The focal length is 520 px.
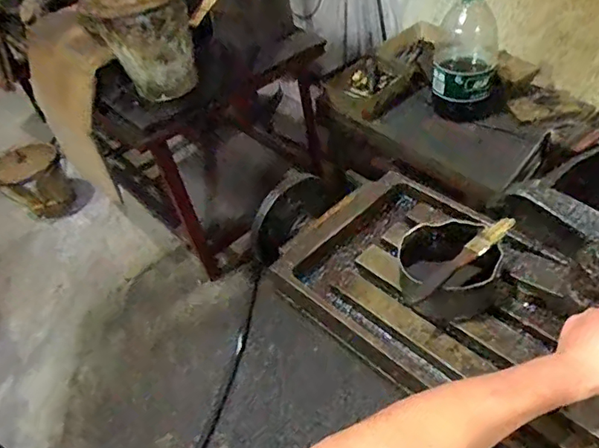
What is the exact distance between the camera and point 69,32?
59.17 inches

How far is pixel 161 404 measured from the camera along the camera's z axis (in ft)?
5.029

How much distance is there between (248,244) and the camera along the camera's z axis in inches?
69.33

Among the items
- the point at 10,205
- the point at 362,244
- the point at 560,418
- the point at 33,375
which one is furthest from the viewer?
the point at 10,205

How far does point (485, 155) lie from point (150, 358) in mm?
1228

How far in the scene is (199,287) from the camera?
1.796 meters

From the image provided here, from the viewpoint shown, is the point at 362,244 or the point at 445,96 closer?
the point at 362,244

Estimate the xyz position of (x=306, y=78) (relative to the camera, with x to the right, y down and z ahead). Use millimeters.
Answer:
(26, -468, 1677)

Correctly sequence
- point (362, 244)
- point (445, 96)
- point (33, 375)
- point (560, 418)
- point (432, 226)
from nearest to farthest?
point (560, 418), point (432, 226), point (362, 244), point (445, 96), point (33, 375)

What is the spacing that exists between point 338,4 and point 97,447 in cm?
177.1

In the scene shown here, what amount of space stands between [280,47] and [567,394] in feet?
4.962

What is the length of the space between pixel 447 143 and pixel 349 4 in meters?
0.847

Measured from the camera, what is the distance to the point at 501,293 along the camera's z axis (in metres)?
0.552

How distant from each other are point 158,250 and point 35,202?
525mm

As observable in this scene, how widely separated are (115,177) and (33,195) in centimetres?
30.7

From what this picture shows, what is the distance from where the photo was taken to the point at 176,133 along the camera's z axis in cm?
171.4

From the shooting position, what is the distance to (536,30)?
1.602m

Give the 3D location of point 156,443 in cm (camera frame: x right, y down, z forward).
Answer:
(-39.3, 60.7, 143.9)

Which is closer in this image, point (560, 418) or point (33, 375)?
point (560, 418)

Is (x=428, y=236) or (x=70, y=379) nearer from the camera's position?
(x=428, y=236)

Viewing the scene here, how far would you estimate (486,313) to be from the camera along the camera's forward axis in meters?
0.555

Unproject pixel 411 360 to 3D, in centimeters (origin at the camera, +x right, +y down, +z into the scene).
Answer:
(12.0, 14.6, 54.1)

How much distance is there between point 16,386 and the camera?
1645 mm
